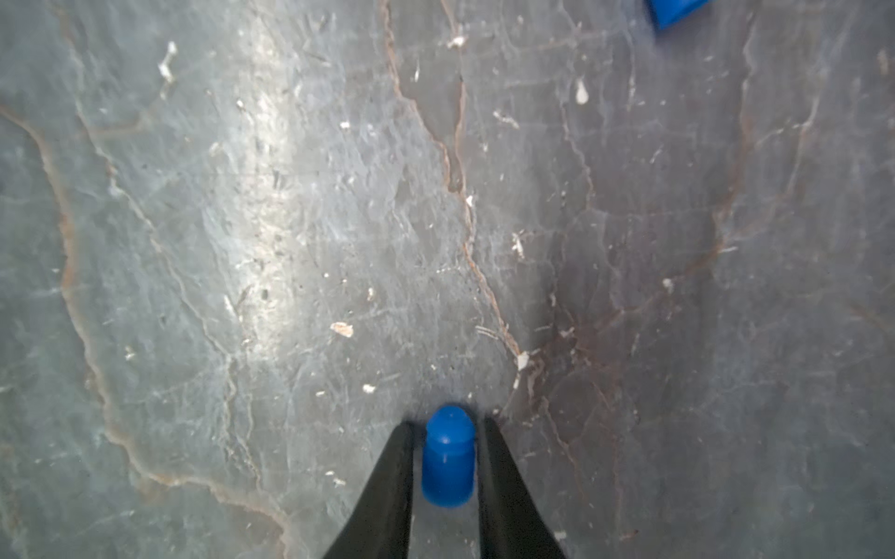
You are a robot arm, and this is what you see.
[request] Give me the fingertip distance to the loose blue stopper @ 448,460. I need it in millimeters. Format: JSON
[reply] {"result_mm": 7}
